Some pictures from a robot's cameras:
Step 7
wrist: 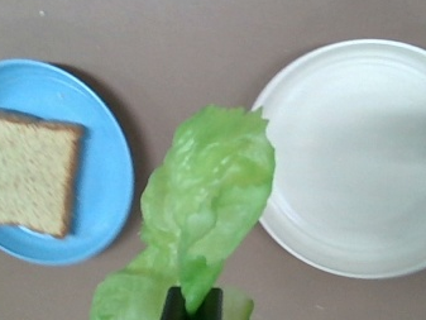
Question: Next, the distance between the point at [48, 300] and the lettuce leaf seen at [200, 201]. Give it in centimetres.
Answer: Roughly 44.0 centimetres

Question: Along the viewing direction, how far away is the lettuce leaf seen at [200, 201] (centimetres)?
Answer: Roughly 15.7 centimetres

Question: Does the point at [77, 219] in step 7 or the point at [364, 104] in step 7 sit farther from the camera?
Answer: The point at [77, 219] in step 7

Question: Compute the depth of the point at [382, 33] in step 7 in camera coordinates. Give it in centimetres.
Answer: Roughly 38.0 centimetres

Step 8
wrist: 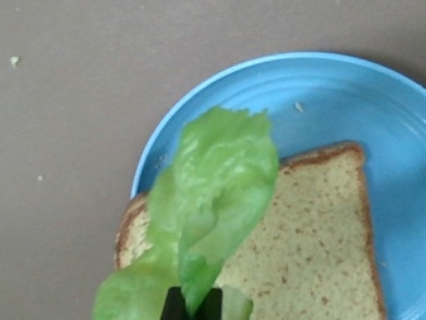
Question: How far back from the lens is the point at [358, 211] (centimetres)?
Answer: Roughly 25.9 centimetres

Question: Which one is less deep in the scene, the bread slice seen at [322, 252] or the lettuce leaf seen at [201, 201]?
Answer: The lettuce leaf

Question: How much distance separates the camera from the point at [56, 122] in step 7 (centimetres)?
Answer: Roughly 46.2 centimetres

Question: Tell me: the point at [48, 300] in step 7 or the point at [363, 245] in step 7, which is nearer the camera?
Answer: The point at [363, 245] in step 7

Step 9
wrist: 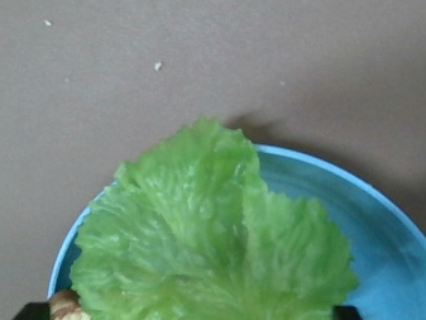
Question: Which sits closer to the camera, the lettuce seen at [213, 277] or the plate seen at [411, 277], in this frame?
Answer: The lettuce

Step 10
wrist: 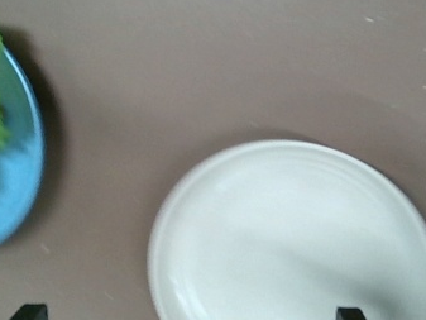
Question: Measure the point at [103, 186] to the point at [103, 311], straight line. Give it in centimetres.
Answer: Roughly 10.6 centimetres

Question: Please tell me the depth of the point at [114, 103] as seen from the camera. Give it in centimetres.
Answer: Roughly 36.7 centimetres

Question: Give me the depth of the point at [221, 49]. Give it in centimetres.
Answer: Roughly 33.9 centimetres

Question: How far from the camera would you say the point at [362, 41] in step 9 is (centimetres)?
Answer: Roughly 21.5 centimetres

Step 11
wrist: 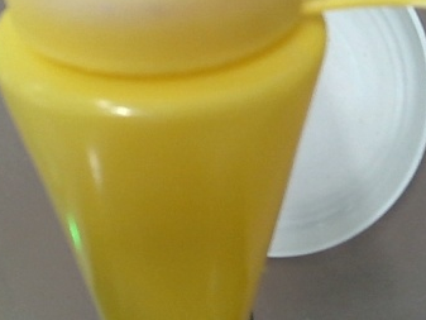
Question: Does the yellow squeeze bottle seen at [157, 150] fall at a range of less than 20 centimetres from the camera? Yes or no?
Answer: Yes

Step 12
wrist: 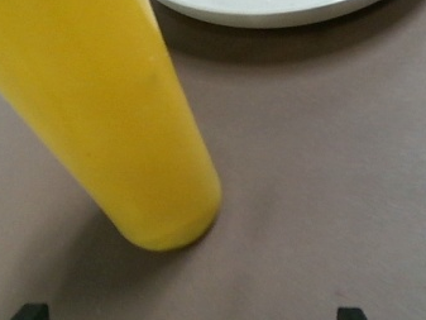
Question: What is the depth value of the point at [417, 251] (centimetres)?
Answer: Roughly 17.6 centimetres

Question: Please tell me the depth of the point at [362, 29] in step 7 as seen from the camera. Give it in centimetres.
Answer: Roughly 38.3 centimetres

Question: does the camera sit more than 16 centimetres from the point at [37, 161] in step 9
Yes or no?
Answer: Yes

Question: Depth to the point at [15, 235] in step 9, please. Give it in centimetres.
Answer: Roughly 27.5 centimetres

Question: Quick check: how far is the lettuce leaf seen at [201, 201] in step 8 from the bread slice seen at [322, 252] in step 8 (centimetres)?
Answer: Roughly 13.0 centimetres

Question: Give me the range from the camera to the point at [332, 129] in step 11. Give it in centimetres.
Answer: Roughly 29.3 centimetres

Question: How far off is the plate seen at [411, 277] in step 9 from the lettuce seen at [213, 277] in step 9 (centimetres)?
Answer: Roughly 10.7 centimetres

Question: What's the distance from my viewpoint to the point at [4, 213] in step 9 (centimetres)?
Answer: Roughly 27.3 centimetres

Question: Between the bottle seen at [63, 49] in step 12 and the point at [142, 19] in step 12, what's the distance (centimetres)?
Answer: Roughly 2.3 centimetres

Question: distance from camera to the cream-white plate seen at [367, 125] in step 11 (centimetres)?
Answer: Roughly 28.4 centimetres

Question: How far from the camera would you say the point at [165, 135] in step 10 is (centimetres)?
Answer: Roughly 36.2 centimetres

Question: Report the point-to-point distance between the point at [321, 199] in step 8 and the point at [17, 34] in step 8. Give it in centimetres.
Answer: Roughly 21.2 centimetres

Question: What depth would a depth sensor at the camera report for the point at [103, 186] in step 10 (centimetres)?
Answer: Roughly 38.3 centimetres

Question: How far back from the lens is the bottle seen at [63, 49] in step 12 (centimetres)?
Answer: Roughly 10.6 centimetres

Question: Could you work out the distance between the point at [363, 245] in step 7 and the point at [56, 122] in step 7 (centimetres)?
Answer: Roughly 30.0 centimetres

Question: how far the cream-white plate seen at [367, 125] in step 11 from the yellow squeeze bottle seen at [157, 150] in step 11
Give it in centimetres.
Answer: Roughly 22.8 centimetres

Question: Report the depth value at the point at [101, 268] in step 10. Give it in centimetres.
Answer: Roughly 39.8 centimetres

